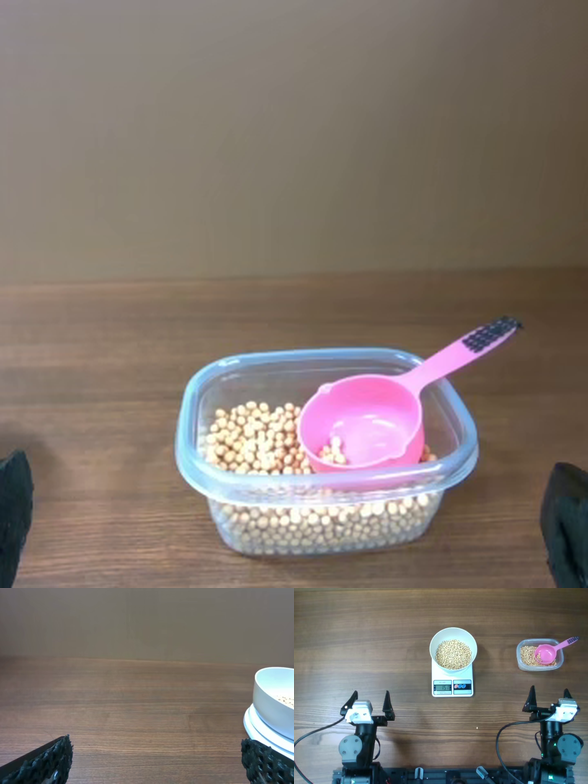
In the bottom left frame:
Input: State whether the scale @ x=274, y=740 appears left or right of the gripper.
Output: right
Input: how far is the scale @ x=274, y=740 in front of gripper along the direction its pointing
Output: 14.8 cm
